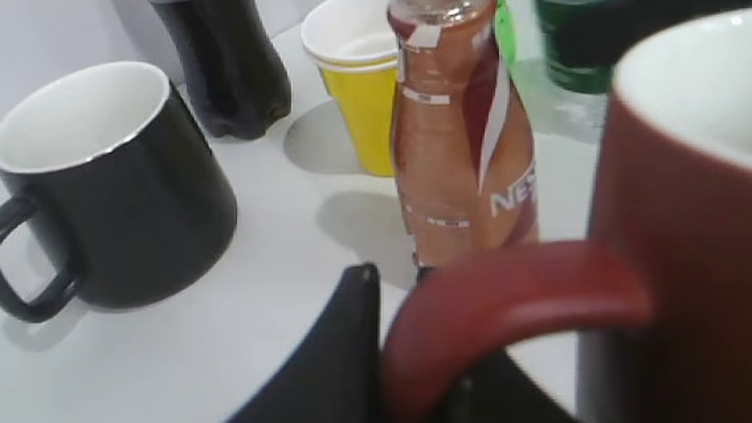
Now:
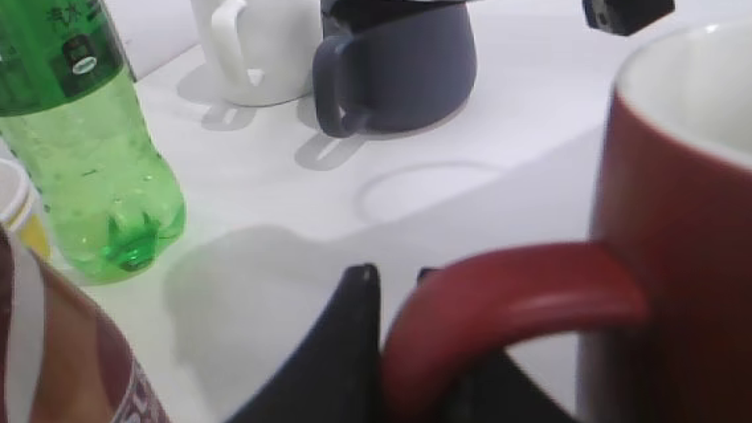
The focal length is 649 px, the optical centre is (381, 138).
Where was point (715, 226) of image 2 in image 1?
on the gripper
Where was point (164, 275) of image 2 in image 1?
hidden
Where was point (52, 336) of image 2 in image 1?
[509, 108]
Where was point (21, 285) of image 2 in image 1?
[501, 71]
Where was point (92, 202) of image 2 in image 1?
hidden
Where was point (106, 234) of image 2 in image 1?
hidden
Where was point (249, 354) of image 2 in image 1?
[569, 172]
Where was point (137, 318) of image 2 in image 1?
hidden
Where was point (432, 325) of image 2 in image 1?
on the gripper
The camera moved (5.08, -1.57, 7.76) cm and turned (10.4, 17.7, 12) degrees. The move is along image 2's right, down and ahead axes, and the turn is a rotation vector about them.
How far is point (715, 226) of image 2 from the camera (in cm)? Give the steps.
Same point in image 1: it moves with the camera, so can't triangulate
Depth ≈ 6.6 cm
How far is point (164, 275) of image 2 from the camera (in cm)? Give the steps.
Same point in image 1: hidden, so can't triangulate
Depth ≈ 30.1 cm
